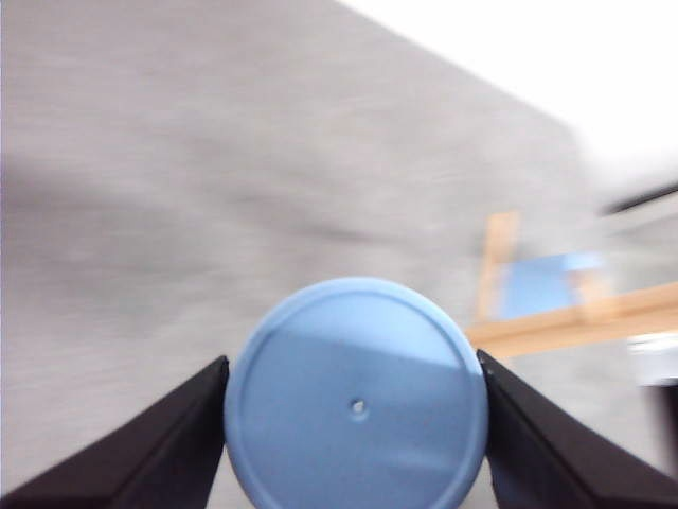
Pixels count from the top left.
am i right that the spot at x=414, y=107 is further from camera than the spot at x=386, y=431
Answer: Yep
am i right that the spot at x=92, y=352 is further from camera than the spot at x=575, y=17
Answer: Nope
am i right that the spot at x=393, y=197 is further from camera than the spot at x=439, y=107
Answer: Nope
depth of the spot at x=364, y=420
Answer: 99 millimeters
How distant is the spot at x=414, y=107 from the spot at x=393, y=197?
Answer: 153 millimeters
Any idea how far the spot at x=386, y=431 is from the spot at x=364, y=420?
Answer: 5 millimeters
